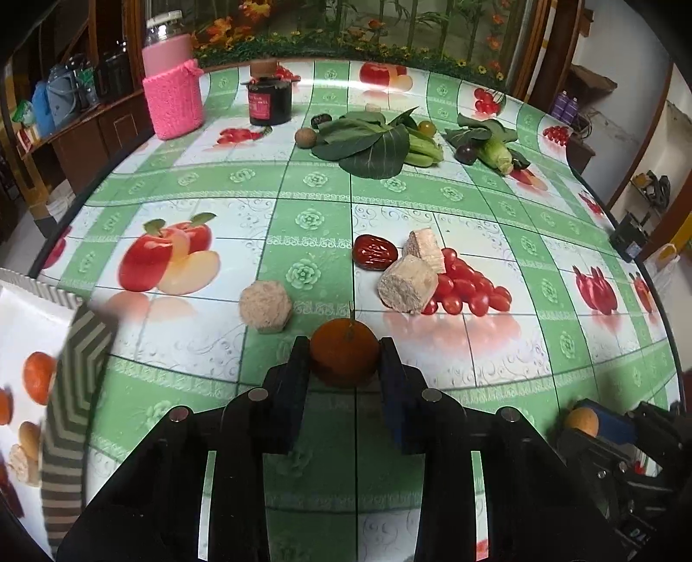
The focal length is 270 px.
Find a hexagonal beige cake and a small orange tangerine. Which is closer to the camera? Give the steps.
Hexagonal beige cake: pixel (265, 306), depth ≈ 12.3 cm
Small orange tangerine: pixel (344, 351), depth ≈ 10.2 cm
Depths: 10.2 < 12.3
Closer to the camera: small orange tangerine
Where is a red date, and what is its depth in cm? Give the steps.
Location: (374, 252)
Edges: (370, 270), (379, 236)
Size in pixels = √((379 − 370)² + (270 − 236)²) = 35 px
Actual size ≈ 2.1 cm
Distance from the camera = focal length × actual size ÷ size in pixels = 270 × 2.1 ÷ 35 = 16.2 cm
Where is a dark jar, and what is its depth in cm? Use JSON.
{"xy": [269, 97], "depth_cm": 25.7}
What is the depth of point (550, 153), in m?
0.38
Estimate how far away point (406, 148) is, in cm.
22.5
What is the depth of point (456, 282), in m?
0.17
